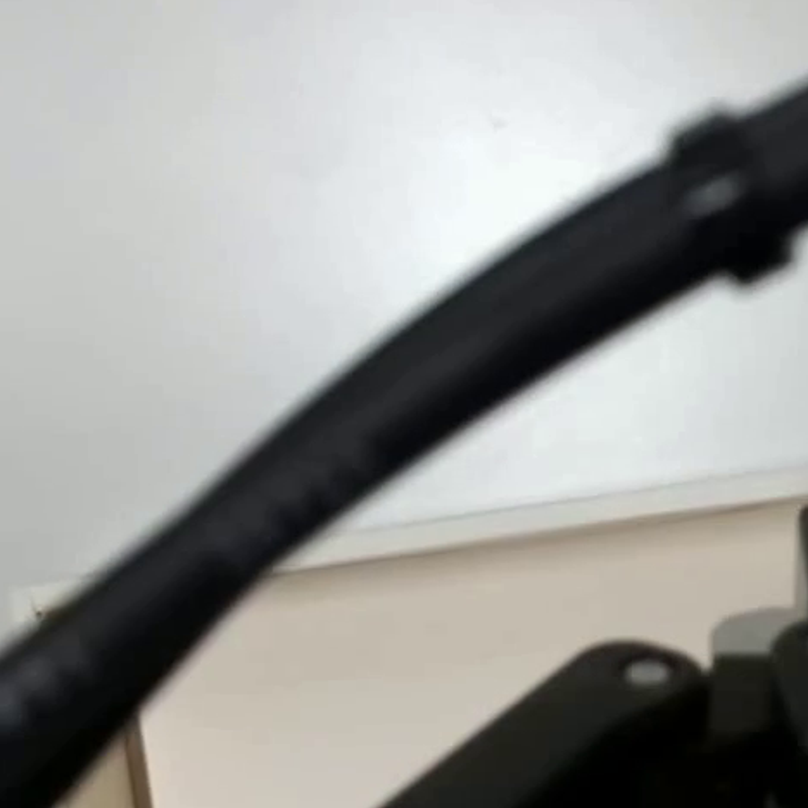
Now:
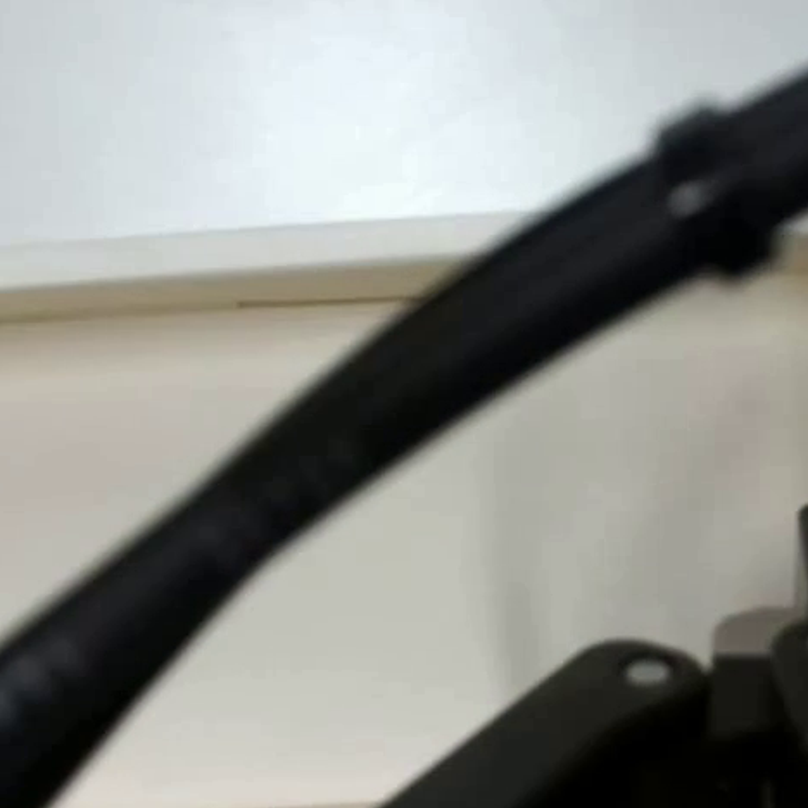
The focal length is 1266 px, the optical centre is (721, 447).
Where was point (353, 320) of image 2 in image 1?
[503, 556]
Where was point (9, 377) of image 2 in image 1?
[285, 610]
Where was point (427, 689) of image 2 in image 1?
hidden
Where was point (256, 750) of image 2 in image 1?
out of view
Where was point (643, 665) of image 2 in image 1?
on the gripper
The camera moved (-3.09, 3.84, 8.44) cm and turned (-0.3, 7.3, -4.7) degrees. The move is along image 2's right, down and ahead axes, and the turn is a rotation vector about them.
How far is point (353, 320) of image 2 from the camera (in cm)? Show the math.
Same point in image 1: (503, 556)
Lens distortion: small
Without the rotation = (503, 556) rotated by (0.3, -7.3, 4.7) degrees = (324, 527)
Disparity in y = 527 - 320 = 207 px
Pixels from centre = 527 - 447 = 80 px
Depth = (focal length × move down - pixels from centre × move ahead) / disparity = (1266 × 3.84 - 80 × 8.44) / 207 = (4861.44 - 675.2) / 207 = 4186.24 / 207 = 20.2 cm
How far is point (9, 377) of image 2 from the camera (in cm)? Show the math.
Same point in image 1: (285, 610)
Lens distortion: small
Without the rotation = (285, 610) rotated by (0.3, -7.3, 4.7) degrees = (83, 567)
Disparity in y = 567 - 377 = 190 px
Pixels from centre = 567 - 447 = 120 px
Depth = (focal length × move down - pixels from centre × move ahead) / disparity = (1266 × 3.84 - 120 × 8.44) / 190 = (4861.44 - 1012.8) / 190 = 3848.64 / 190 = 20.3 cm
